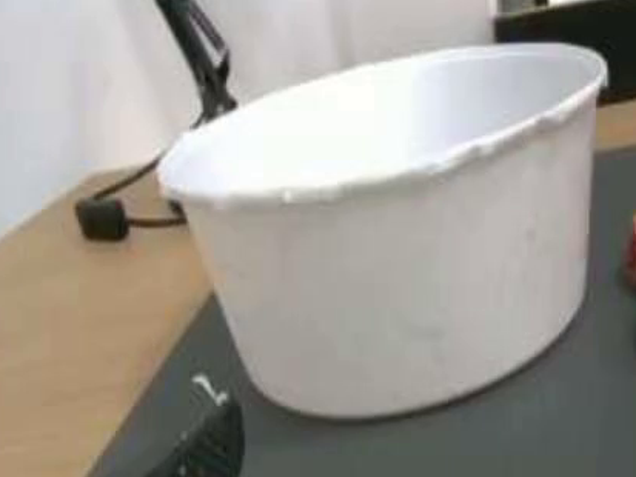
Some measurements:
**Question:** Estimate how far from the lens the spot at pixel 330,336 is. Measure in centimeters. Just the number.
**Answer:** 33.9

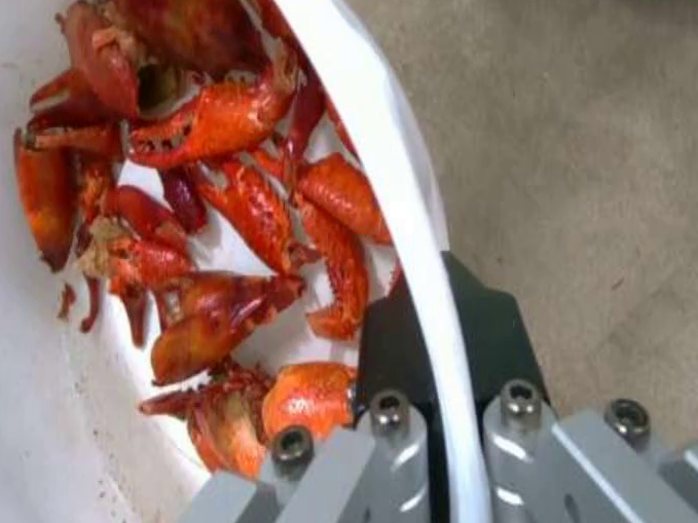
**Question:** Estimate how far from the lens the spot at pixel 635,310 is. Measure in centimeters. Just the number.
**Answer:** 67.8

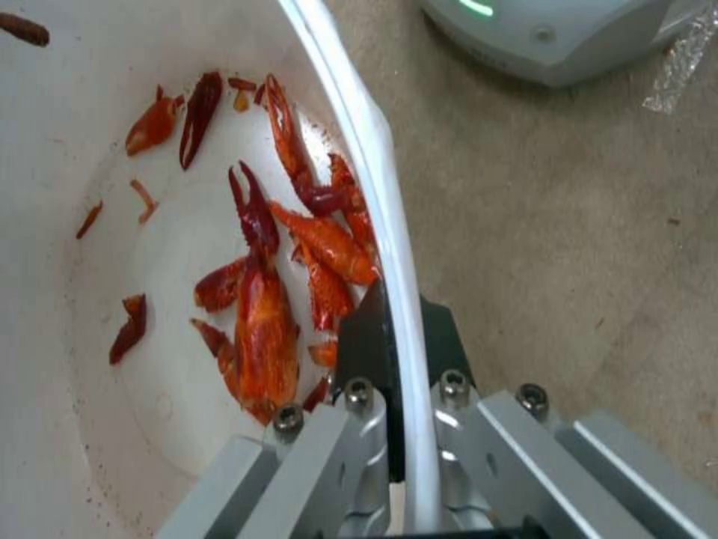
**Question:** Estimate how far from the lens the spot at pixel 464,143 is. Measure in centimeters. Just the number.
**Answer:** 74.5

